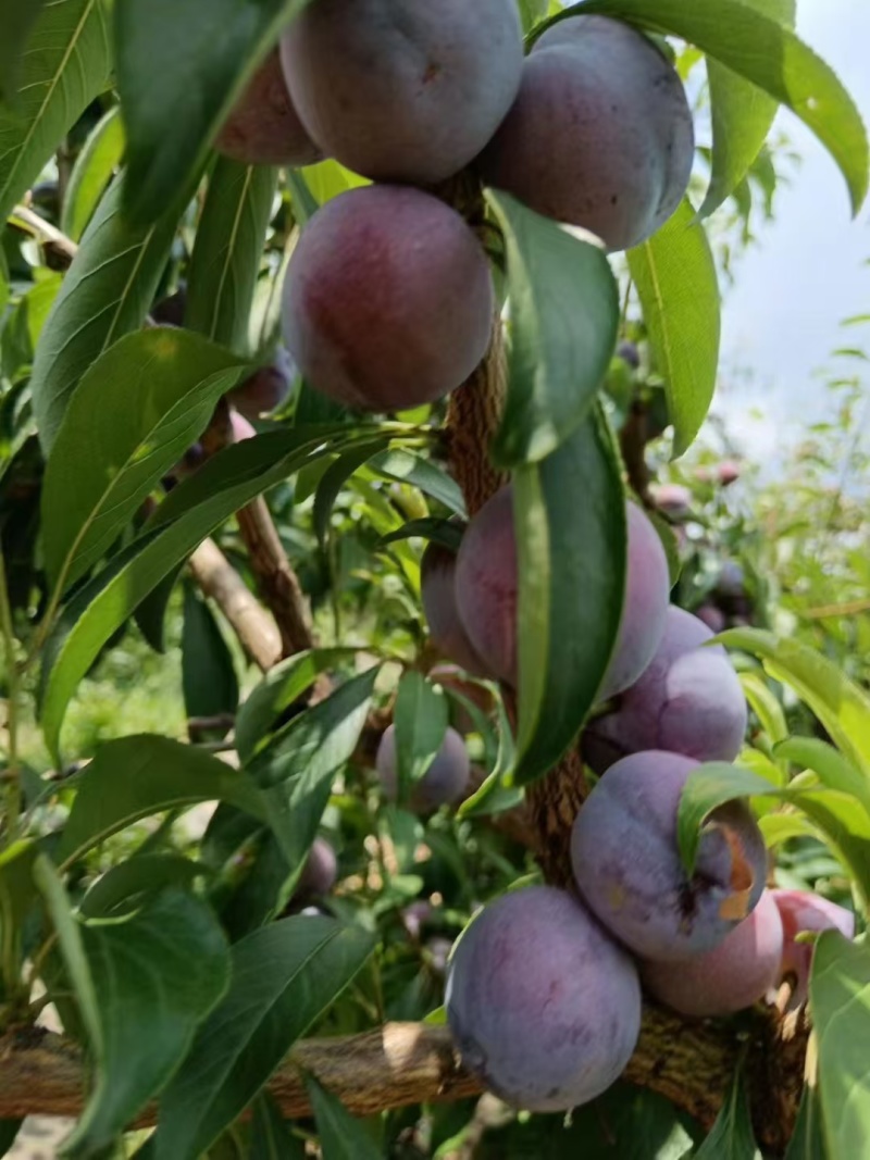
(1) What's the actual width across the plum cluster at pixel column 623, row 845? I need it in millimeters.
Solution: 101
(2) For a two-finger grasp, how wide is the plum with dust coating at pixel column 595, row 133? I need it in millimeters.
Solution: 48
(3) The plum cluster at pixel column 623, row 845 length? I need it in millimeters.
Solution: 151
(4) What's the z-distance of the green leaf at pixel column 566, row 589 from the camera? I need it in millimeters.
Solution: 343
(5) Estimate the real-world distance between the plum cluster at pixel column 623, row 845 and the plum with dust coating at pixel column 595, row 133. I need it in millimeters.
Solution: 184
